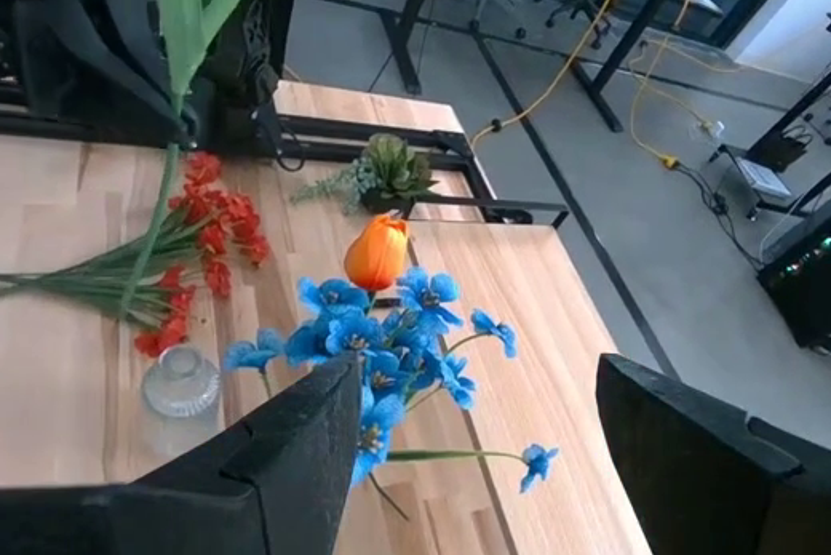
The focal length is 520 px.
**aligned with the orange tulip at column 376, row 253 within 2.7 centimeters? Reply YES or NO.**
NO

